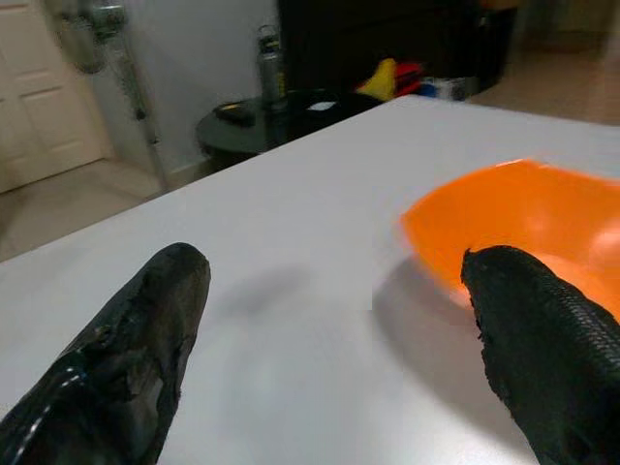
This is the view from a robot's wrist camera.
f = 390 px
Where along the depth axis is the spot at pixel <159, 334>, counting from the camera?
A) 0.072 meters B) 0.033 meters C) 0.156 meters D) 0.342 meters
A
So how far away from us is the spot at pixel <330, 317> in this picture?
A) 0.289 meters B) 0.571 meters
A
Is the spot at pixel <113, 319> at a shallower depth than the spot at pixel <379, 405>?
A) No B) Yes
B
